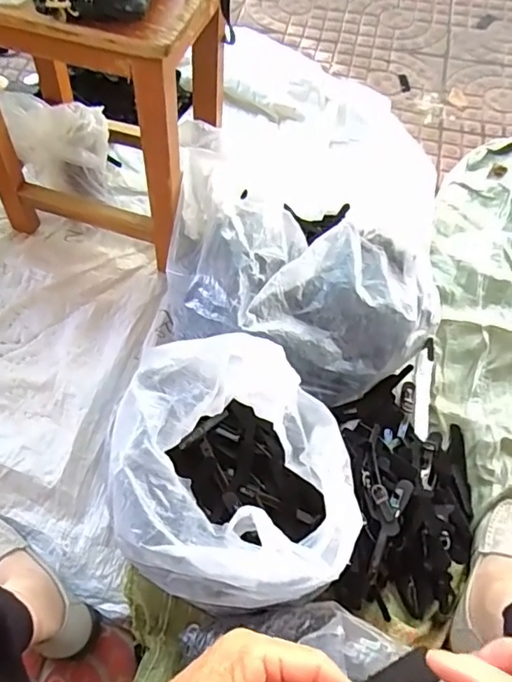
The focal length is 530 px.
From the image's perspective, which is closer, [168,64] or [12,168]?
[168,64]

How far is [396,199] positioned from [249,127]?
1.024 ft

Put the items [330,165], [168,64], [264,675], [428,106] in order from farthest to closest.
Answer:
[428,106]
[330,165]
[168,64]
[264,675]

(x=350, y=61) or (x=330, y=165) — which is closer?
(x=330, y=165)

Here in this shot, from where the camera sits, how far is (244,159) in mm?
933

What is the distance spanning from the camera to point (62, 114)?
75.9 cm

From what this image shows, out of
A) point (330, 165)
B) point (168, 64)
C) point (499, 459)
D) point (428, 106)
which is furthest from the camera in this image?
point (428, 106)

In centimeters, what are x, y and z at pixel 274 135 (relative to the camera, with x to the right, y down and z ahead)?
(3.1, -39.6, 104.1)

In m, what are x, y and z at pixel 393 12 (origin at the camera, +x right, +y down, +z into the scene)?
(0.308, -0.754, 1.277)

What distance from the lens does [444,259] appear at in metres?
0.911

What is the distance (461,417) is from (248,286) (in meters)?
0.353

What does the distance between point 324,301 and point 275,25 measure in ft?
2.771

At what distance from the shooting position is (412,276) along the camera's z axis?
0.762 meters

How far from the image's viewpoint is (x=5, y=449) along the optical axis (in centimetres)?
67.5

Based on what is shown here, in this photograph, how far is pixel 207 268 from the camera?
0.689 metres

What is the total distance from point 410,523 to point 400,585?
7.3 cm

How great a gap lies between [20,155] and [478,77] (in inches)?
37.38

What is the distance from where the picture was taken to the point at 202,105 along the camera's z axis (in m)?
0.791

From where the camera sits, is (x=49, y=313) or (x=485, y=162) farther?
(x=485, y=162)

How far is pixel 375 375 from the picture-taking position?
734 mm

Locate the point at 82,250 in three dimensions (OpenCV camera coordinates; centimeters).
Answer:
(-29.1, -15.0, 85.9)

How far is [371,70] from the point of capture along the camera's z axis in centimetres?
118.4

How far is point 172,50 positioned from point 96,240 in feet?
1.311
